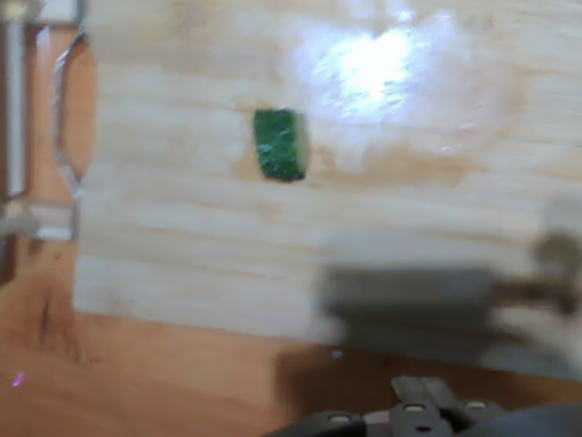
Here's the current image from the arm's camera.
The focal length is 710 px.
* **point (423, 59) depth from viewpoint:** 15.4 inches.
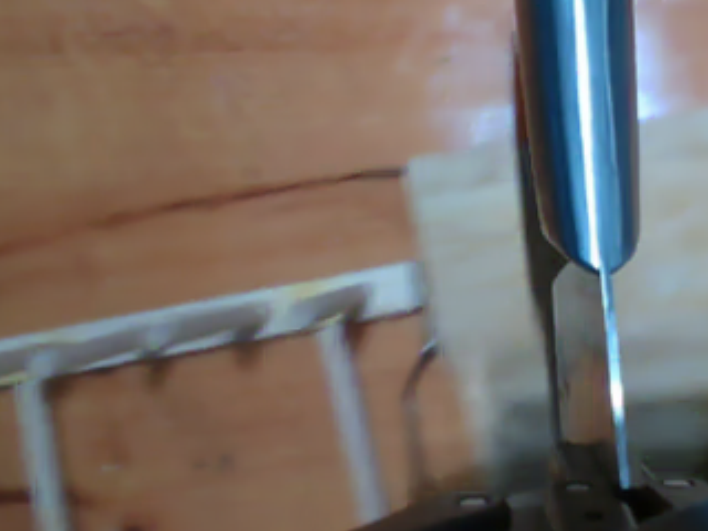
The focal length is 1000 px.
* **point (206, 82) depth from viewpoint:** 16.8 inches.
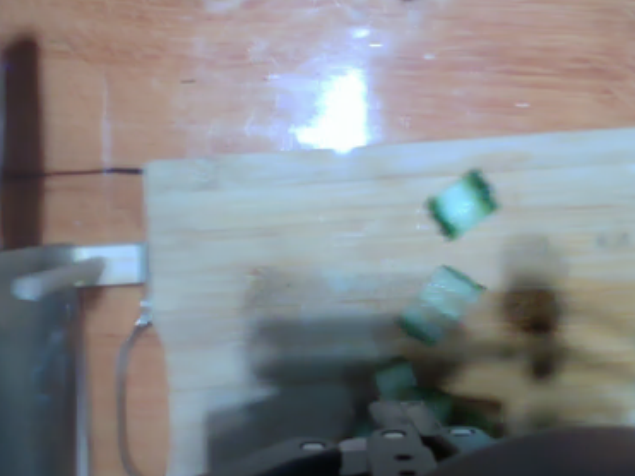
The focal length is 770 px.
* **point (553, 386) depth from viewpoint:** 14.5 inches.
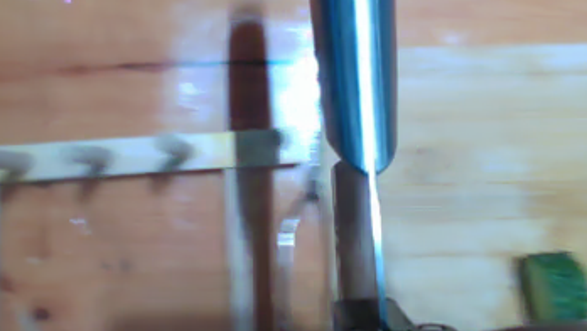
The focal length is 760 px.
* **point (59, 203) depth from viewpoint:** 16.1 inches.
